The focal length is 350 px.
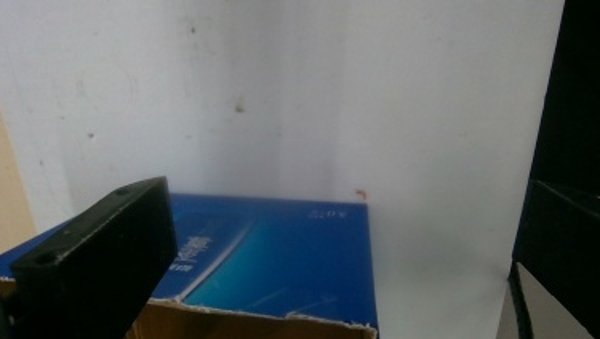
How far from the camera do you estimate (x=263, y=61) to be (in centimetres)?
30.0

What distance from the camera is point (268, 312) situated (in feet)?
0.599

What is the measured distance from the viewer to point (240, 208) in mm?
313

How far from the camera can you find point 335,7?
0.918 feet

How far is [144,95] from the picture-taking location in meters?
0.324

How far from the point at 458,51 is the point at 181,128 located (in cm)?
25.0

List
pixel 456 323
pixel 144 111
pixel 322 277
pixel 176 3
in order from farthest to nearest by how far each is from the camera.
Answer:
pixel 456 323, pixel 144 111, pixel 176 3, pixel 322 277

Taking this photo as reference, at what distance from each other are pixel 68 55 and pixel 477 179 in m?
0.388

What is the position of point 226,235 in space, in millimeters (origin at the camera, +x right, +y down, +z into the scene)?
(-56, 50, 264)

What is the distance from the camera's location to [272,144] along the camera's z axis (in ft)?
1.054

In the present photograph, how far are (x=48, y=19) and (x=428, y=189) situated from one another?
1.222 ft

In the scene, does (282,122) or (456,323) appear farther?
(456,323)

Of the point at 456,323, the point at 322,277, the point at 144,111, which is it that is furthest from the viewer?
the point at 456,323

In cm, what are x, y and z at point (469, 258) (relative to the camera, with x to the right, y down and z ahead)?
(16.4, 8.6, 32.8)

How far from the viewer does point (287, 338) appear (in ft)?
0.941

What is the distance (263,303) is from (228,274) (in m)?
0.036

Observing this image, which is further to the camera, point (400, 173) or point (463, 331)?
point (463, 331)

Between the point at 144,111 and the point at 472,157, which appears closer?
the point at 472,157

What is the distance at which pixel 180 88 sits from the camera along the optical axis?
318 mm

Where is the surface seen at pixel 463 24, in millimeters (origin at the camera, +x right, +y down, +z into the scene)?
(128, -114, 270)

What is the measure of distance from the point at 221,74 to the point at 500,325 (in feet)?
1.229

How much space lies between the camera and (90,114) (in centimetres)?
33.8

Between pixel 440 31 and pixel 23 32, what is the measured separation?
36.6 cm
